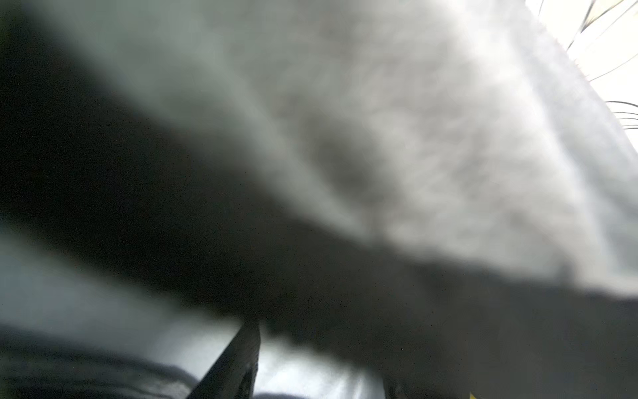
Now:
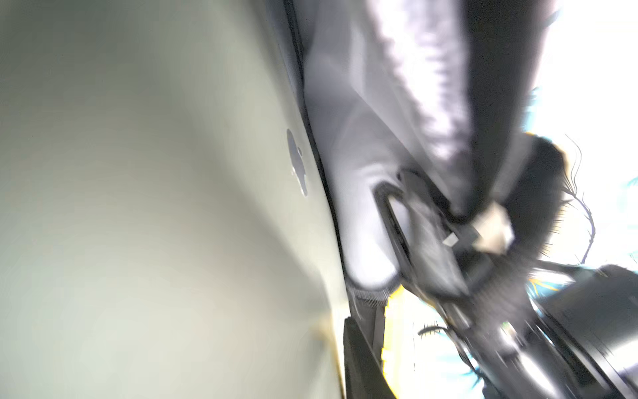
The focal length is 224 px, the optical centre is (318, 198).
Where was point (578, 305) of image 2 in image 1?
out of view
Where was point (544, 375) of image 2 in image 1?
out of view
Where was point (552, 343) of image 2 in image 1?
out of view
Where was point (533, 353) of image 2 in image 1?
out of view
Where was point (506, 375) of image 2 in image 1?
out of view
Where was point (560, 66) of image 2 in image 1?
out of view
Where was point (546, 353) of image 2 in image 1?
out of view
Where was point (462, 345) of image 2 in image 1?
out of view
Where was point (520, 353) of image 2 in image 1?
out of view
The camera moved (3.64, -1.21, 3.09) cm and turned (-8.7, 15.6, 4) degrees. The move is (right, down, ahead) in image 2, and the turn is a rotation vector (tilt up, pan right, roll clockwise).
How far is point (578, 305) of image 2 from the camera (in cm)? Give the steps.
Same point in image 1: out of view, so can't triangulate
Depth ~ 16.1 cm
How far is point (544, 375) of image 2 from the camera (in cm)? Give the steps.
Same point in image 1: out of view, so can't triangulate
Depth ~ 16.0 cm
